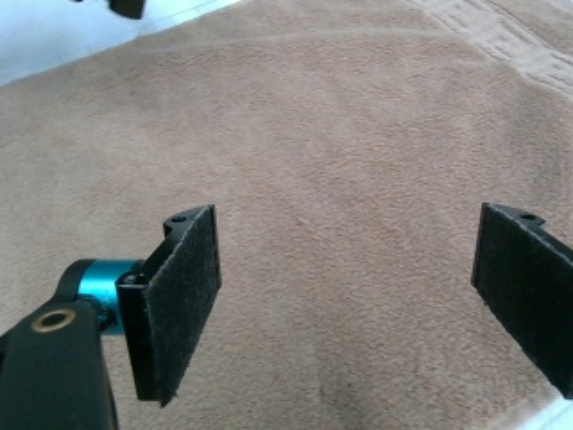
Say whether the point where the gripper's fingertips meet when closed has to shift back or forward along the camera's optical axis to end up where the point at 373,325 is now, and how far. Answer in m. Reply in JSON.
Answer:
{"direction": "forward", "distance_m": 0.059}

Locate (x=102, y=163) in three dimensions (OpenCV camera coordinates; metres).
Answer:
(-0.114, -0.032, 0.247)

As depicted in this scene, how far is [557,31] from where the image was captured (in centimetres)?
26.8

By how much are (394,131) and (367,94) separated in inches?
1.51

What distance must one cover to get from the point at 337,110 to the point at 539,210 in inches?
5.10

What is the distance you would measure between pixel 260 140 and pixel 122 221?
3.60 inches

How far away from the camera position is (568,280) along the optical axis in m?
0.07

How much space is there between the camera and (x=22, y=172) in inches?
9.88

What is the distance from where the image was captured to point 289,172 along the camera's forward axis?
0.22 metres

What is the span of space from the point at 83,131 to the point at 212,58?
0.11m

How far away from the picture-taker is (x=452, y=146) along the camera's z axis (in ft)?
0.73

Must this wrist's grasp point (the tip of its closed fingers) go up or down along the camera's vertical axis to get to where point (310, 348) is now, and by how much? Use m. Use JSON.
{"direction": "down", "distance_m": 0.051}

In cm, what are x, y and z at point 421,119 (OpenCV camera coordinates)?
(8.4, -5.9, 23.6)

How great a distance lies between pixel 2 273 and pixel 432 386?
0.719 ft

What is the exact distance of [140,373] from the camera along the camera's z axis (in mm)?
71

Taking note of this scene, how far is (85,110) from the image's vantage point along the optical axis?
0.914 ft

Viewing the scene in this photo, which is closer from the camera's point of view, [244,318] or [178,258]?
[178,258]

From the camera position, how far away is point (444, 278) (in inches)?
7.03

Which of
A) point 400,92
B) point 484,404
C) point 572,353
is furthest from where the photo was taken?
point 400,92

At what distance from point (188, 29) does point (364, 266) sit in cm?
25.1

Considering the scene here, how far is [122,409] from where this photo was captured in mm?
164

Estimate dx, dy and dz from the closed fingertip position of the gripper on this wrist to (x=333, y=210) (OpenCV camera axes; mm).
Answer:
(11, -9, 95)

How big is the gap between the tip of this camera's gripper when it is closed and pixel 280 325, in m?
0.08

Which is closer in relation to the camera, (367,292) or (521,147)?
(367,292)

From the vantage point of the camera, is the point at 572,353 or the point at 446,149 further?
the point at 446,149

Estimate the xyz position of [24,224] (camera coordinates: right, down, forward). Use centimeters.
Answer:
(-14.9, 0.6, 22.7)

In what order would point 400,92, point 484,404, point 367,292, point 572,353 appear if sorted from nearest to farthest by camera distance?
point 572,353, point 484,404, point 367,292, point 400,92
